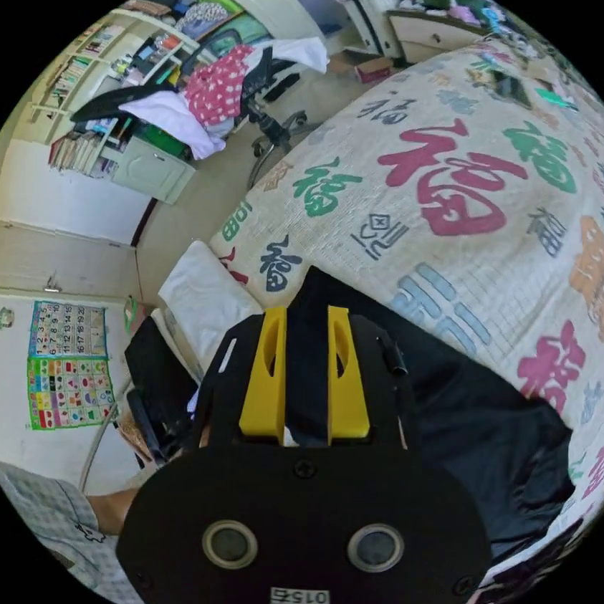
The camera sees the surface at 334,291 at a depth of 25.1cm.
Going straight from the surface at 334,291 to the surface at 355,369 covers 18.0cm.
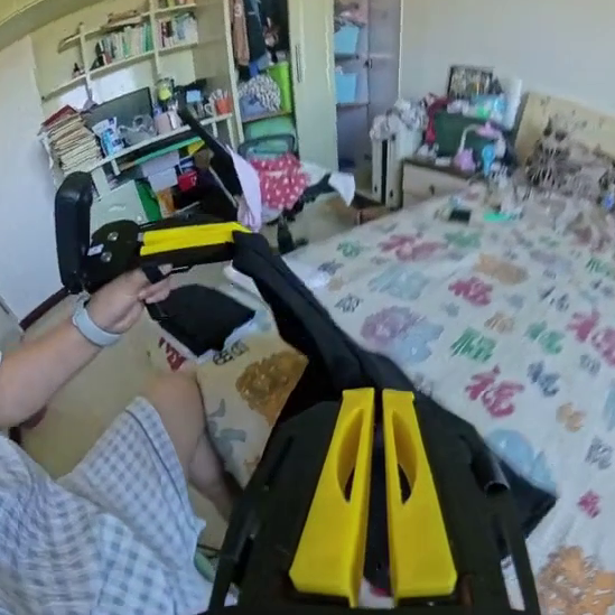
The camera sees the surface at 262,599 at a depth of 4.4cm.
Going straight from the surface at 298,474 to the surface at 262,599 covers 3.5cm.
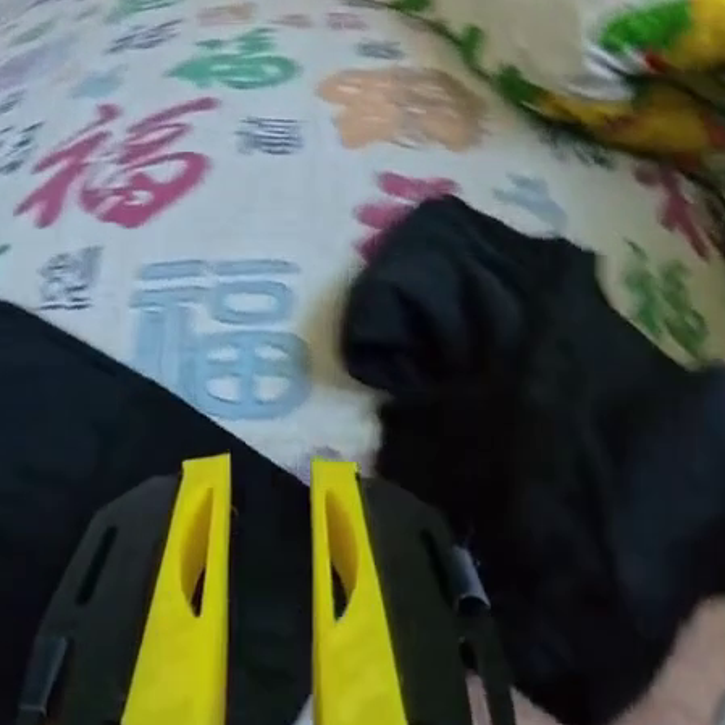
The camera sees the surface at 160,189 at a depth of 37.7cm.
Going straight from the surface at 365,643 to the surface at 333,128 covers 46.3cm.
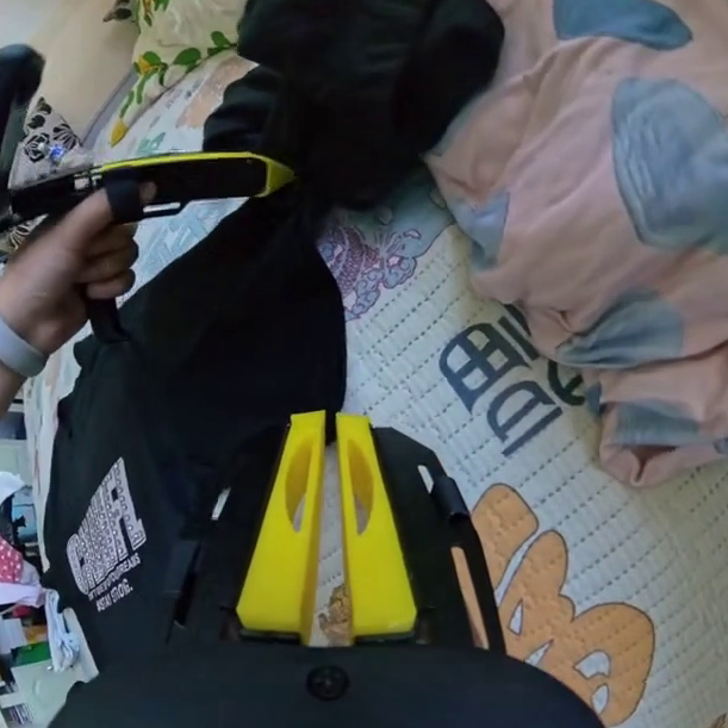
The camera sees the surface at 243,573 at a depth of 5.8cm.
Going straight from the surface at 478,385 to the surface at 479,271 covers 5.5cm.
